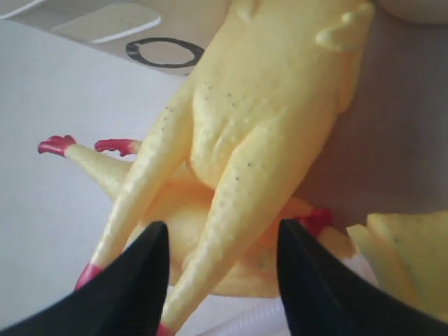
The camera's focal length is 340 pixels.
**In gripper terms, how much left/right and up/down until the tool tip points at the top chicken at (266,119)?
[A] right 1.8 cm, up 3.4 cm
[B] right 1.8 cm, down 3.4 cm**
[A] right 1.8 cm, up 3.4 cm

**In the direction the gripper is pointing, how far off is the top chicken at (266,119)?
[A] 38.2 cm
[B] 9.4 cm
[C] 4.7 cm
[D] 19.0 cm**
[C] 4.7 cm

